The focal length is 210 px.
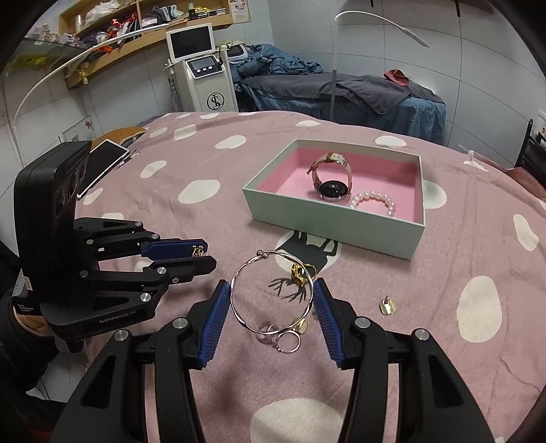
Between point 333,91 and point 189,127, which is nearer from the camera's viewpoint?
point 189,127

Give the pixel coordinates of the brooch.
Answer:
(198, 251)

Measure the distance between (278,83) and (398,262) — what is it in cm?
141.7

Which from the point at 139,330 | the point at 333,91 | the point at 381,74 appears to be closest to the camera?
the point at 139,330

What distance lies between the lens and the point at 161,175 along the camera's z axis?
14.87 inches

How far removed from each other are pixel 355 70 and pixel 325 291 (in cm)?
184.8

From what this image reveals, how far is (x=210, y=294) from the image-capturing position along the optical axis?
0.190 meters

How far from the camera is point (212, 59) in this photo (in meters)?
1.066

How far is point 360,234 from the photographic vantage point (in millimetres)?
190

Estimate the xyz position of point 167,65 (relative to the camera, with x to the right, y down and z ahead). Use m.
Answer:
(-0.753, -1.179, 1.005)

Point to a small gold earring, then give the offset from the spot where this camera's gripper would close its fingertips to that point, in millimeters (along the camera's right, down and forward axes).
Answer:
[387,307], offset (97, 29, 21)

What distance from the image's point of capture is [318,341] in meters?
0.144

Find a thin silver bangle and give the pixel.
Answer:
[261, 253]

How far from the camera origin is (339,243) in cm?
21.4

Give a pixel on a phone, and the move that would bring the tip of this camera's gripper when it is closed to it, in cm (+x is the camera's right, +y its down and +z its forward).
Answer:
(102, 160), offset (-54.5, -25.8, 35.0)

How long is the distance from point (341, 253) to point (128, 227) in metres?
0.207

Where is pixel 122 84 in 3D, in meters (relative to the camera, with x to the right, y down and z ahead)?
(-1.261, -1.222, 1.082)

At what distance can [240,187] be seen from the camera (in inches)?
12.24

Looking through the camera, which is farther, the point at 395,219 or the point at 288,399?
the point at 395,219

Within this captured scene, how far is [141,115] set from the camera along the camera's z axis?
4.505 ft

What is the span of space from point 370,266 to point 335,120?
0.842 m
